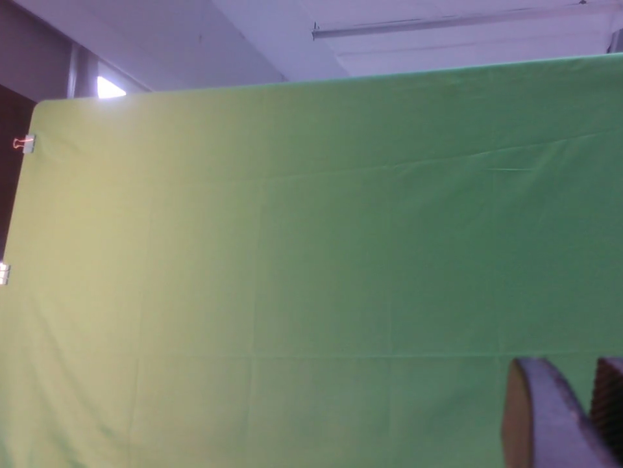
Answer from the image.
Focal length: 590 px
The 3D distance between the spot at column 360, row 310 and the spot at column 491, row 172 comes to 0.24 m.
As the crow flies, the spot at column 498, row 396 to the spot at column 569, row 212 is 0.23 m.
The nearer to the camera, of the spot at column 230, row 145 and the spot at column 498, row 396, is the spot at column 498, row 396.
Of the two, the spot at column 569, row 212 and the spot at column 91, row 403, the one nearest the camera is the spot at column 569, row 212.
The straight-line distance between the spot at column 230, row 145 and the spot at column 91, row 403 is 0.42 m.
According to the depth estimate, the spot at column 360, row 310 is 0.74 m from the camera.
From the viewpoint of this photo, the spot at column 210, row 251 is 0.84 m away.
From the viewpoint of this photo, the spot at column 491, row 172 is 0.71 m away.
